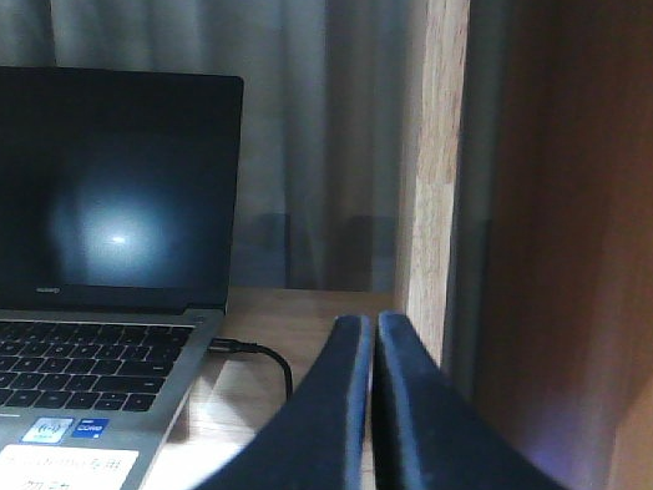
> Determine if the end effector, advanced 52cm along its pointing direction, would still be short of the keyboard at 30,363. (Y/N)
N
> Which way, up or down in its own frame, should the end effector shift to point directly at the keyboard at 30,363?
down
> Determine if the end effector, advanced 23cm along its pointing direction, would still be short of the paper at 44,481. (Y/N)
N
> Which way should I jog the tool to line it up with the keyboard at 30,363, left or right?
left
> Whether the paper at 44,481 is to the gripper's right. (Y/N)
N
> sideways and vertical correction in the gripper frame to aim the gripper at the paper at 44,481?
17.7cm left, 19.3cm down
